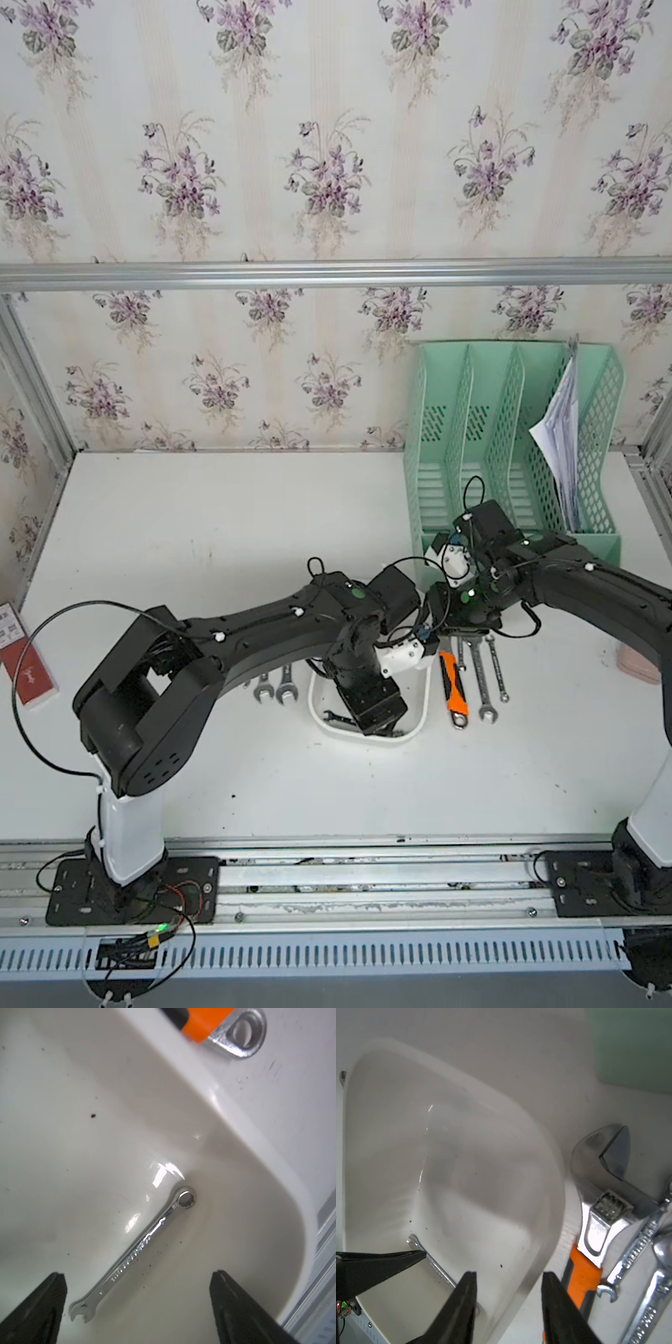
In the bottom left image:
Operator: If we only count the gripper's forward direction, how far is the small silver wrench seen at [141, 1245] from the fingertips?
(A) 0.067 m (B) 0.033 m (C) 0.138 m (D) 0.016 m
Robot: (B)
